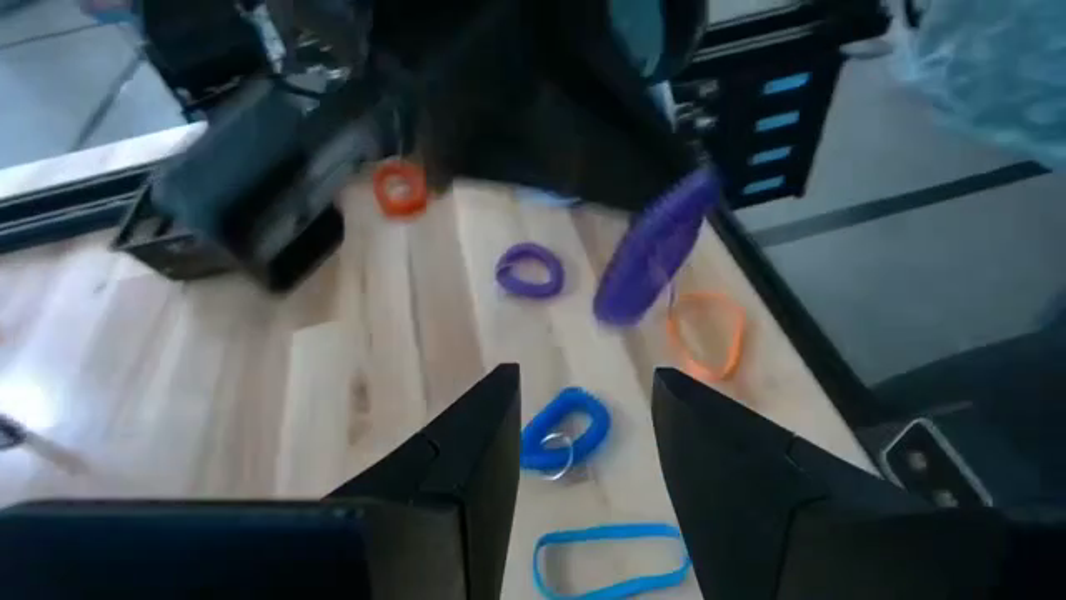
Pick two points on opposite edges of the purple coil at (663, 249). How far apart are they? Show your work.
Real size ≈ 1.6 cm
Endpoints: (630, 227), (682, 263)
Size in pixels = √((682 - 630)² + (263 - 227)²) = 63 px
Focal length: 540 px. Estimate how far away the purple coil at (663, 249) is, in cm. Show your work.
Depth = focal length · real size / size in pixels = 540 · 1.6 / 63 = 13.7 cm
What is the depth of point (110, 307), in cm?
44.1
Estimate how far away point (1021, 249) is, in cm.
143.5
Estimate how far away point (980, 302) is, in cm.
133.9
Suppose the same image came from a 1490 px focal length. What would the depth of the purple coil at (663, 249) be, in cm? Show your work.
Depth = focal length · real size / size in pixels = 1490 · 1.6 / 63 = 37.8 cm
